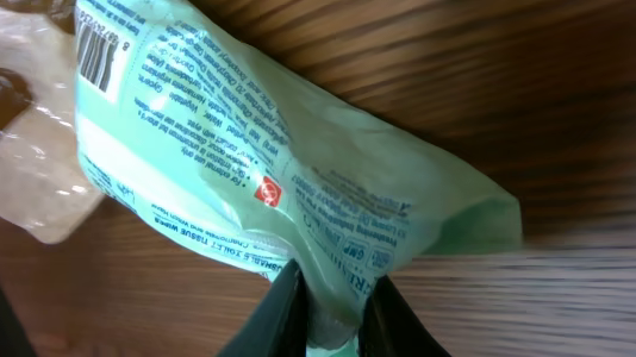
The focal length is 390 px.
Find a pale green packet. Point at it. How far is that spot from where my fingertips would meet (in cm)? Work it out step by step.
Where the fingertips would meet: pixel (331, 282), depth ≈ 9.5 cm
Pale green packet: pixel (260, 170), depth ≈ 8.6 cm
Ahead = object depth - fingertip depth = 8.6 - 9.5 = -0.9 cm
Right of the fingertips ≈ -1.6 cm
Down from the fingertips ≈ -2.8 cm
Total distance = √(ahead² + right² + down²) = √((-0.9)² + (-1.6)² + (-2.8)²) = 3.3 cm
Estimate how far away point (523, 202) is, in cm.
9.4
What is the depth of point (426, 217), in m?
0.09
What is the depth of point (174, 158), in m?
0.09
